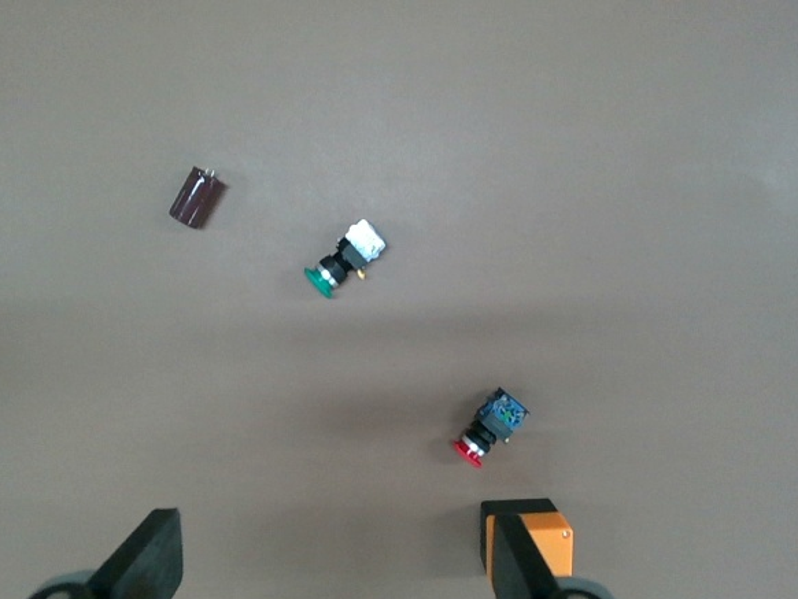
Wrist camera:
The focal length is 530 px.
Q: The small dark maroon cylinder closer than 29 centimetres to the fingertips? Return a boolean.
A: false
